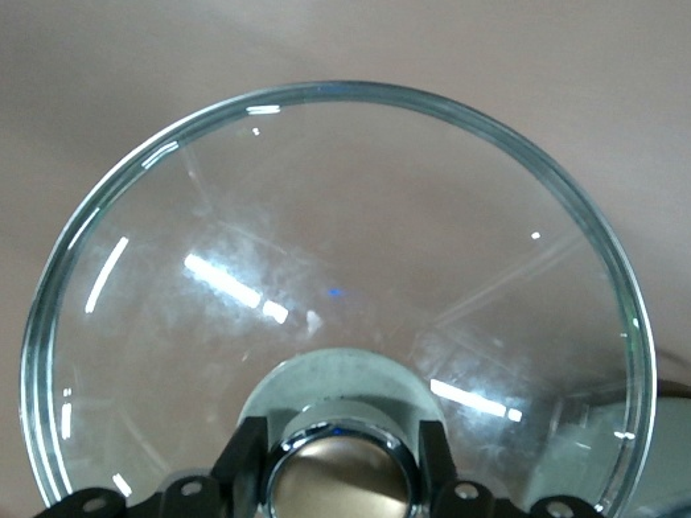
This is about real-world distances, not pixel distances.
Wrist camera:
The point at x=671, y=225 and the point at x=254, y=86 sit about thirty-eight centimetres from each other.
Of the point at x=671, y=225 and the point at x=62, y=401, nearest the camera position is the point at x=62, y=401.
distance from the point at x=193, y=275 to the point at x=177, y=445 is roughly seven centimetres
